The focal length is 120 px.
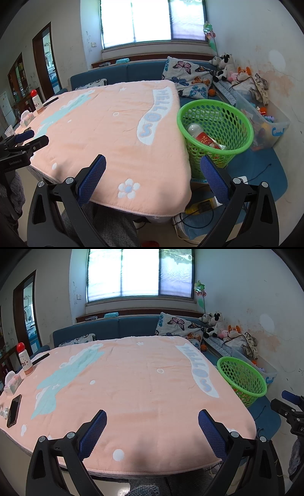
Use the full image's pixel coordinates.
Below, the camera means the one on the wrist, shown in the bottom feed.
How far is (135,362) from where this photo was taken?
1.424 ft

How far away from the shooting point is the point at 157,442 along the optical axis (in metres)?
0.20

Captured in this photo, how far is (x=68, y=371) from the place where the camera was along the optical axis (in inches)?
15.38

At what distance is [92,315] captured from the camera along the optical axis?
4.541ft

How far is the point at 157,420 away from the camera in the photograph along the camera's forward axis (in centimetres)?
24.1

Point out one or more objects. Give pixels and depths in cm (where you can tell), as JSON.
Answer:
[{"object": "tissue pack", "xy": [12, 382]}, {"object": "black phone", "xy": [14, 410]}, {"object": "pink-blanketed table", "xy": [133, 382], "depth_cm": 34.5}, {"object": "red-capped bottle", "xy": [24, 361]}, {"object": "remote", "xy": [40, 358]}]

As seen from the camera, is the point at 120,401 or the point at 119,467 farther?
the point at 120,401

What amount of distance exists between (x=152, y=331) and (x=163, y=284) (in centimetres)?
118.7

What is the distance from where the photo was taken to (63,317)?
3.818 ft

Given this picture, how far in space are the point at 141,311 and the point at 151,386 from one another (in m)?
1.48

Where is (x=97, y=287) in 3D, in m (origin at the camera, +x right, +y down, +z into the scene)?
(-0.992, -1.665, 1.483)

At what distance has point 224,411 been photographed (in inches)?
9.99

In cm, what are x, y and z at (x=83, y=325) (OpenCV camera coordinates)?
(-87.6, -67.6, 119.6)

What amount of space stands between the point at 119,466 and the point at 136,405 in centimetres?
15.0

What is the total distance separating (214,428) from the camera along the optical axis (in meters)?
0.08

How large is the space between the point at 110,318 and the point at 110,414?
4.648 feet

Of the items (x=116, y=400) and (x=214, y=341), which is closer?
(x=116, y=400)

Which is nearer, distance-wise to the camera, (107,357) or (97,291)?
(107,357)
